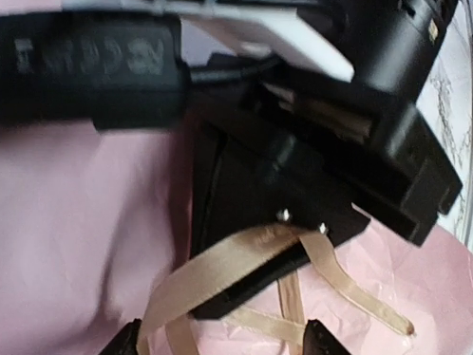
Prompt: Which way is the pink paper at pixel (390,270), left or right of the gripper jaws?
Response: right

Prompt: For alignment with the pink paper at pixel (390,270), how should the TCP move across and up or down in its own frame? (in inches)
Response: 3.7 right / 1.2 down

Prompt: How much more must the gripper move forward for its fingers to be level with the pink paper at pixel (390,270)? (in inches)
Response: 2.3

